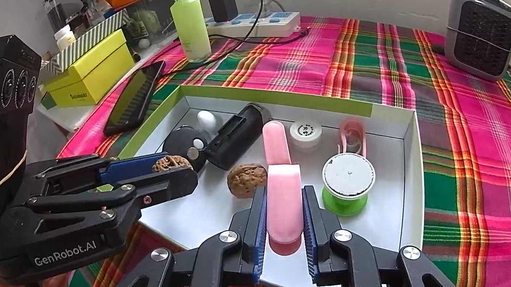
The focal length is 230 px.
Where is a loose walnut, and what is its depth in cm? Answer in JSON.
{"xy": [247, 180], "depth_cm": 15.3}
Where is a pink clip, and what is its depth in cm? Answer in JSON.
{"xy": [284, 202], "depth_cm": 10.6}
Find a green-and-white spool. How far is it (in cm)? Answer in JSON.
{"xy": [348, 184], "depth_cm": 13.1}
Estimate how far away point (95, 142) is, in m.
0.249
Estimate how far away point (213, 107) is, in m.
0.242
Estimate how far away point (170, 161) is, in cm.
14.2
